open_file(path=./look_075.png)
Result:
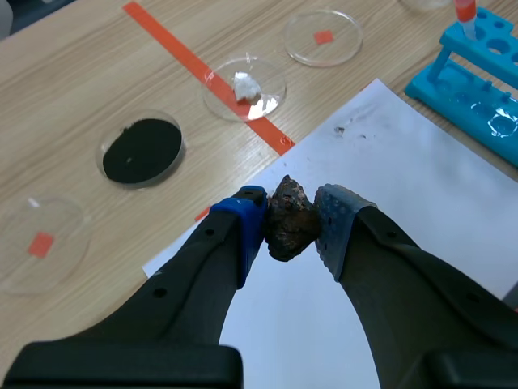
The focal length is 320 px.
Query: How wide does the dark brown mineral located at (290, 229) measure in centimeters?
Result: 2.5 cm
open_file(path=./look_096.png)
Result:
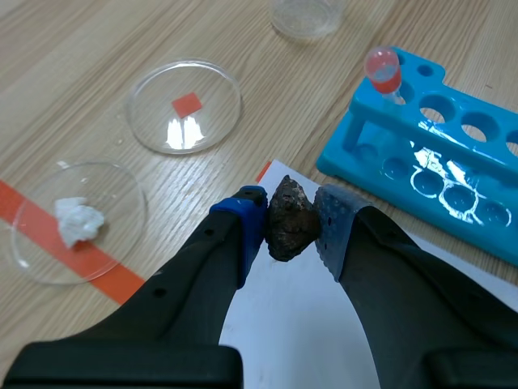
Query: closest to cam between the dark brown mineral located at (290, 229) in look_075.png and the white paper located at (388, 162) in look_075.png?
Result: the dark brown mineral
